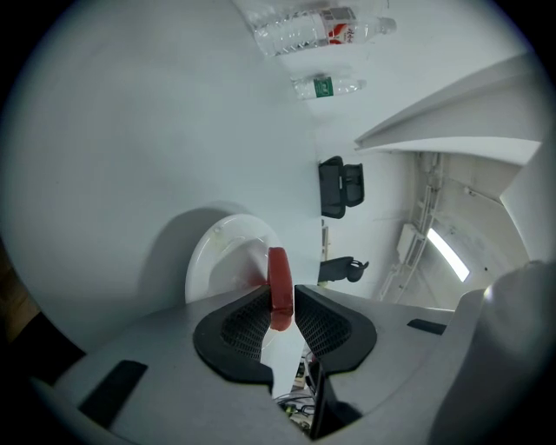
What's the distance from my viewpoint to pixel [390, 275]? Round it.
Its depth is about 116 inches.

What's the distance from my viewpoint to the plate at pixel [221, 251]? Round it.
Its depth is about 3 inches.

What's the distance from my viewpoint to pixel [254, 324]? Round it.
Its depth is about 3 inches.

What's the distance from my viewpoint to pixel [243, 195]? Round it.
Its depth is about 5 inches.

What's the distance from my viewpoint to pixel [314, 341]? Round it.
Its depth is about 3 inches.

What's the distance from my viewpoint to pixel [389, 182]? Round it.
Its depth is about 99 inches.

